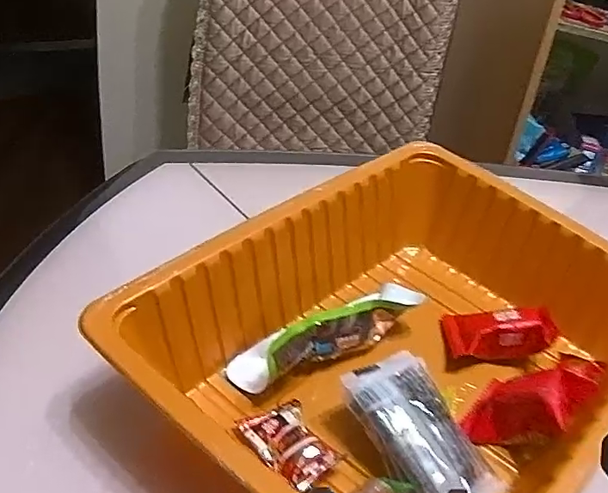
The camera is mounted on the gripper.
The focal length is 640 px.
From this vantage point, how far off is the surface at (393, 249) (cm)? 44.0
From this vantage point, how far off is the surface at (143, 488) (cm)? 28.7
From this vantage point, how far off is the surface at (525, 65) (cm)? 97.2
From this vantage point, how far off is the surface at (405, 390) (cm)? 30.3
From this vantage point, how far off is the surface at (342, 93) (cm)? 111.8
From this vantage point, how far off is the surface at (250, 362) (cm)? 34.6
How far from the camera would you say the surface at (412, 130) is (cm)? 116.0
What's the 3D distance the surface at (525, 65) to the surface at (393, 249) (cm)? 67.6
